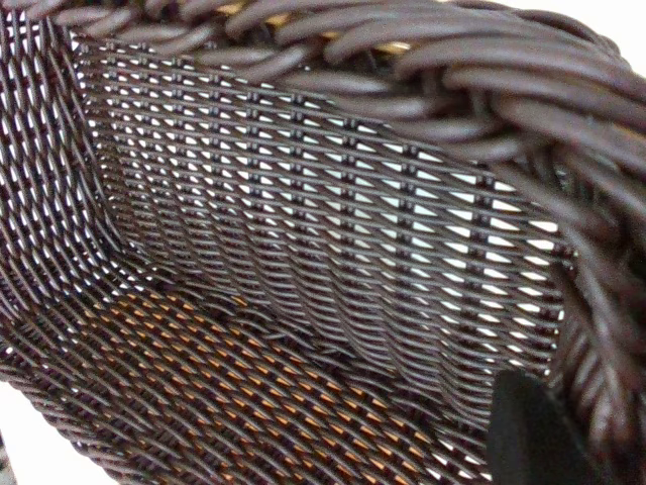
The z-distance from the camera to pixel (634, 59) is 31.8cm.
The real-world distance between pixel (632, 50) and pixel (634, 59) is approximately 0.5cm.
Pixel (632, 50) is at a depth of 31.8cm.
